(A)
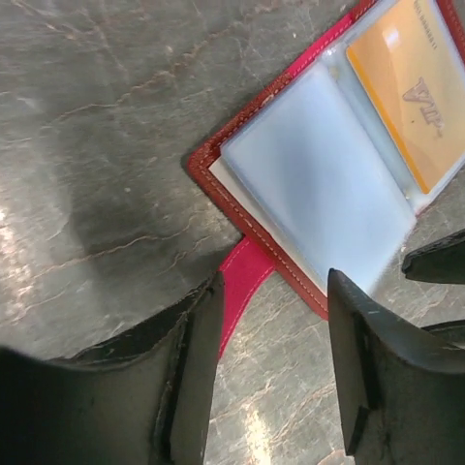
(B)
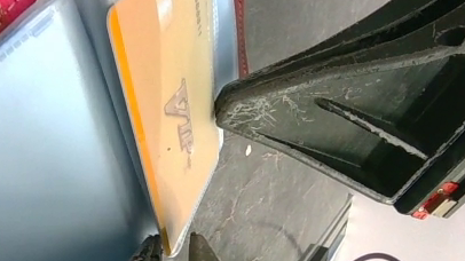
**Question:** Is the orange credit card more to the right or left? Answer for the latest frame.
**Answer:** left

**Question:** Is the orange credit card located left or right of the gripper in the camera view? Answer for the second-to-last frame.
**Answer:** right

